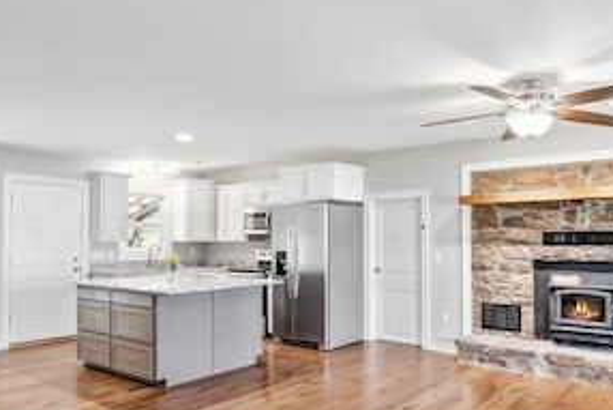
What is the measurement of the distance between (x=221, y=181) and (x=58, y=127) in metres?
3.36

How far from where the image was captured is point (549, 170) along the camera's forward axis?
16.5 feet

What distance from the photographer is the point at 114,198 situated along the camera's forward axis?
298 inches

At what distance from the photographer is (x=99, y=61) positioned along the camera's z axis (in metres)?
3.51

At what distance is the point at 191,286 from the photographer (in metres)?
4.95

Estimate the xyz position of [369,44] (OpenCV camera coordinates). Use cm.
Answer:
(39, -90, 296)

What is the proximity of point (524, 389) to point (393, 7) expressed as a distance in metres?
3.35

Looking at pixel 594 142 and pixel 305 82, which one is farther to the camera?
pixel 594 142

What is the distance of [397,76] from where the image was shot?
3.48 metres

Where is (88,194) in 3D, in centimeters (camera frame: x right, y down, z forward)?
(-285, -9, 754)

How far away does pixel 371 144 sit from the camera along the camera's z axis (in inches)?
236

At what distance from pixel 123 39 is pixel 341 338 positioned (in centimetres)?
428

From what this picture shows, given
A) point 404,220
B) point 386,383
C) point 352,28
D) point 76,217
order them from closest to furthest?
1. point 352,28
2. point 386,383
3. point 404,220
4. point 76,217

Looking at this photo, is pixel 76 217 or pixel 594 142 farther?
pixel 76 217

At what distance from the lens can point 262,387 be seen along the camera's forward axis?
4559 mm

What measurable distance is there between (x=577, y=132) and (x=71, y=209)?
20.9 feet

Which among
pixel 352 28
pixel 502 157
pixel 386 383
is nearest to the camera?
pixel 352 28

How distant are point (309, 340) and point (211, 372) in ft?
5.26

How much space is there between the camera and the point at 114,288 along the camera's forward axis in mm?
5146

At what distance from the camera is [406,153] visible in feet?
20.6

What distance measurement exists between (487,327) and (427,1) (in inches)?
158

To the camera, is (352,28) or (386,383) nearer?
(352,28)

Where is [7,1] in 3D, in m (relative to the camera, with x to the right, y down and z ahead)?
(-1.34, -0.92, 2.70)
